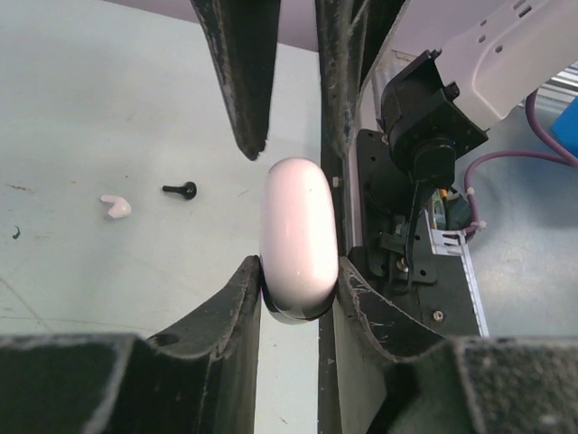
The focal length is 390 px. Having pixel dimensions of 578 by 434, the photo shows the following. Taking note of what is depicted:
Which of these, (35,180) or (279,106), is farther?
(279,106)

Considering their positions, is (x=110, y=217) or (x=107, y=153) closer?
(x=110, y=217)

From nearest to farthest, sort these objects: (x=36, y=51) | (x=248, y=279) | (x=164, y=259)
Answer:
(x=248, y=279)
(x=164, y=259)
(x=36, y=51)

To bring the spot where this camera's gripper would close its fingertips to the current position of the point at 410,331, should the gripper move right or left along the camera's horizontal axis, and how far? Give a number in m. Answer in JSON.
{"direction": "right", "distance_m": 0.020}

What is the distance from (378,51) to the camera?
0.461ft

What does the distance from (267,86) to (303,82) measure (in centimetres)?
40.5

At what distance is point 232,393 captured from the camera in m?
0.073

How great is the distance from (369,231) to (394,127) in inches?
4.23

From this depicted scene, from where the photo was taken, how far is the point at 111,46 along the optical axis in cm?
47.5

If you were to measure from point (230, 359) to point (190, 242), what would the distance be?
28.4cm

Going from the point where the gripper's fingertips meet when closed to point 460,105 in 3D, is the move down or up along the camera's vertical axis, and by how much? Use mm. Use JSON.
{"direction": "up", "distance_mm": 100}

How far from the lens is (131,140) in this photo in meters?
0.397

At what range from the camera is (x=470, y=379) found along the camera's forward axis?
0.032 m

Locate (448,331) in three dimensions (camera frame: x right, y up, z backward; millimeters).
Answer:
(142, -102, -338)

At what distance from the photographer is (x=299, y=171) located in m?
0.119

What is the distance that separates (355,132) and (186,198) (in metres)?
0.226

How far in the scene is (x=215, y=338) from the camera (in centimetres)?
7.4

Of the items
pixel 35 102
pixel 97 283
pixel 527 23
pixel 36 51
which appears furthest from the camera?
pixel 36 51

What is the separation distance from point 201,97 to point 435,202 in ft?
0.971

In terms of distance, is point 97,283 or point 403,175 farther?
point 403,175

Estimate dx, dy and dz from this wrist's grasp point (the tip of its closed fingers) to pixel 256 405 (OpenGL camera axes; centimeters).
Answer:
(-2.8, -11.6, -12.8)

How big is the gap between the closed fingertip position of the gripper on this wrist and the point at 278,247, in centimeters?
4.0

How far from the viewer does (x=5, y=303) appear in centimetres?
28.6

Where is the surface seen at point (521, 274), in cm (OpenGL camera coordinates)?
(24.9, -6.1, -40.1)

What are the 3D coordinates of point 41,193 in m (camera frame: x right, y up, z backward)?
(-0.213, 0.020, -0.343)

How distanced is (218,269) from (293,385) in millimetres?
112

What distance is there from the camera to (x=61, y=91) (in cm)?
41.6
